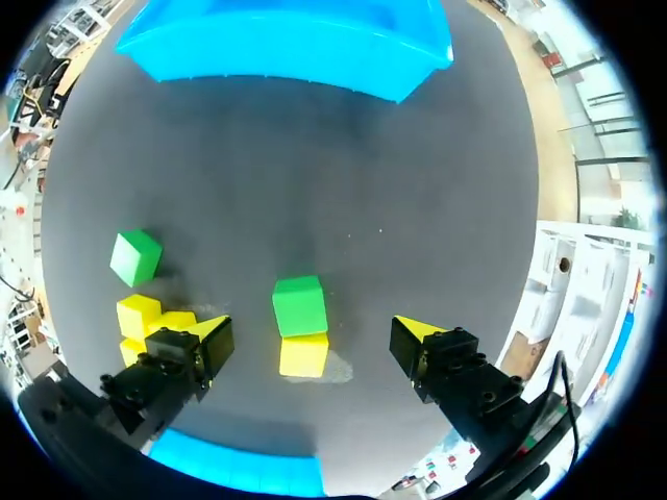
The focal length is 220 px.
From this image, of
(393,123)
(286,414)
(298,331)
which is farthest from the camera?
(286,414)

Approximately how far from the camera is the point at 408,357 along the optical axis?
0.270ft

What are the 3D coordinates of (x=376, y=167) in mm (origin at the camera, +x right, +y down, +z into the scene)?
(39, -53, 144)

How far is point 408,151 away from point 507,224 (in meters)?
0.126

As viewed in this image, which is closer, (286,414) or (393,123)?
(393,123)

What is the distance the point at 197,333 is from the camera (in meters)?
0.074

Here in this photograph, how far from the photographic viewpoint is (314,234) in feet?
0.480

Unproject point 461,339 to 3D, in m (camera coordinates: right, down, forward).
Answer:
(0.054, 0.037, 0.066)

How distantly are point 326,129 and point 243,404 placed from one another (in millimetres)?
246

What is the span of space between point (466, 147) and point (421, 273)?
116mm

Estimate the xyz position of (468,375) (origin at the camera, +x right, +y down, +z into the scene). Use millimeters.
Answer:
(48, 43, 49)

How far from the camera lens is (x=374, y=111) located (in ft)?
0.456

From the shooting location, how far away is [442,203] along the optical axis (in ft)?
0.490

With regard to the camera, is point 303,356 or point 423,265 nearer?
point 303,356

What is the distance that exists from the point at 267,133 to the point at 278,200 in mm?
49

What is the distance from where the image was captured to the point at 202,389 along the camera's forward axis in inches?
2.38

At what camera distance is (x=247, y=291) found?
5.80 inches

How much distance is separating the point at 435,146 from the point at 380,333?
0.153 m

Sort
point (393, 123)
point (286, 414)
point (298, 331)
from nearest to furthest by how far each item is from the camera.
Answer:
1. point (298, 331)
2. point (393, 123)
3. point (286, 414)

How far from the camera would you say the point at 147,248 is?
124mm

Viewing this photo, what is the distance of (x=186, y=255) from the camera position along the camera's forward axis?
14.2cm

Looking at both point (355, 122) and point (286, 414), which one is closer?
point (355, 122)

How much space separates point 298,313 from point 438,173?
141mm
